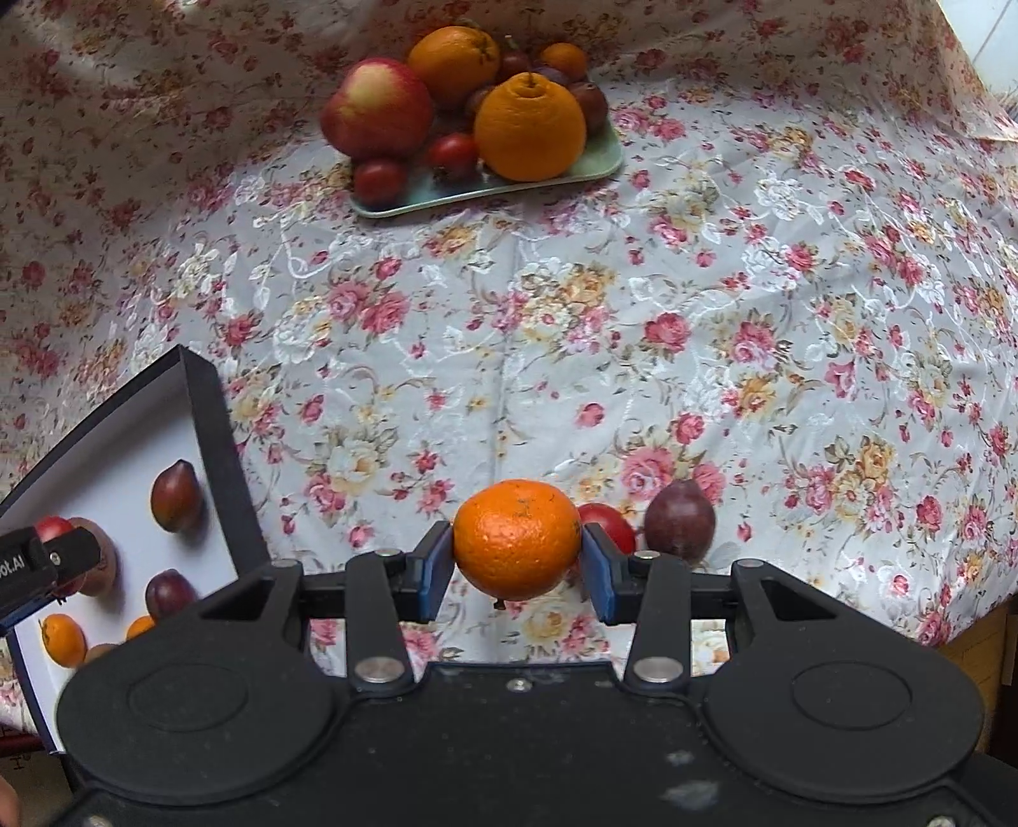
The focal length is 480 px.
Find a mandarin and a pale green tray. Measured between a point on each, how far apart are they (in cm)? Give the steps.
Mandarin: at (514, 532), depth ≈ 12.2 cm
Pale green tray: at (602, 156), depth ≈ 27.7 cm
Gap in the image plane ≈ 21.0 cm
Depth gap = 27.7 - 12.2 = 15.5 cm
Distance = sqrt(gap in the image plane^2 + depth gap^2) = sqrt(21.0^2 + 15.5^2) = 26.1 cm
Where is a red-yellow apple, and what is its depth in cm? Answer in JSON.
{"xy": [380, 113], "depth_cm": 23.5}
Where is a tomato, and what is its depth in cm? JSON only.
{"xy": [453, 153], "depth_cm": 26.0}
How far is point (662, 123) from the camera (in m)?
0.293
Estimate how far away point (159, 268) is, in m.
0.295
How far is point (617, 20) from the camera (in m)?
0.265
